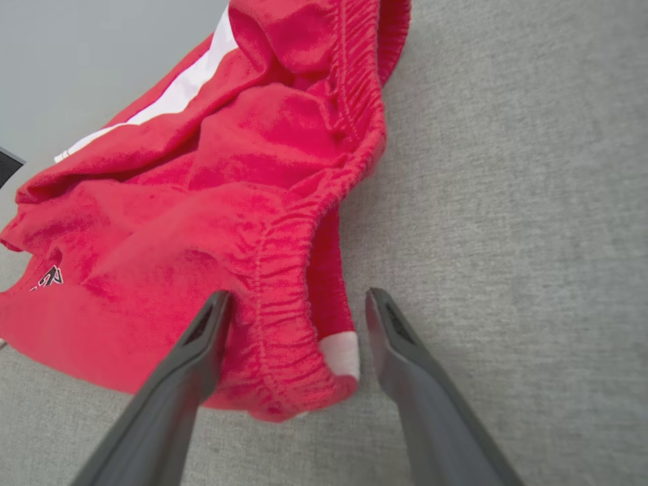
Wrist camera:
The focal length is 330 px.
camera to the surface at (200, 263) distance pls
A: 5.4 cm
B: 11.6 cm
C: 2.6 cm
D: 1.2 cm
B: 11.6 cm
camera to the surface at (265, 408) distance pls
A: 3.4 cm
B: 9.2 cm
C: 5.5 cm
B: 9.2 cm
camera to the surface at (333, 120) distance pls
A: 126.2 cm
B: 28.2 cm
C: 59.6 cm
D: 13.3 cm
D: 13.3 cm
camera to the surface at (325, 383) distance pls
A: 13.8 cm
B: 8.5 cm
B: 8.5 cm
camera to the surface at (308, 161) distance pls
A: 5.9 cm
B: 8.7 cm
C: 12.9 cm
D: 19.2 cm
C: 12.9 cm
camera to the surface at (123, 38) distance pls
A: 93.0 cm
B: 57.3 cm
B: 57.3 cm
Depth estimate for the surface at (277, 370), please.
A: 8.5 cm
B: 2.1 cm
C: 17.4 cm
D: 4.2 cm
A: 8.5 cm
In three-dimensional space, how far apart are the surface at (123, 38) and the surface at (333, 120)?
A: 130.3 cm
B: 32.2 cm
C: 64.7 cm
D: 16.0 cm
C: 64.7 cm
